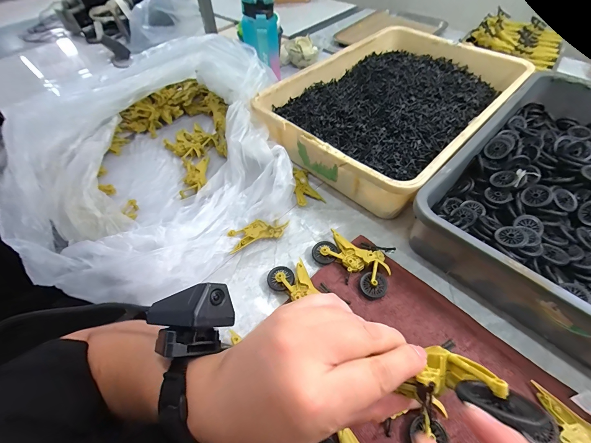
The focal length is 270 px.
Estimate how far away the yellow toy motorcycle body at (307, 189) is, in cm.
50.5
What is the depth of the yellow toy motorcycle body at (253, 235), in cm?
44.4
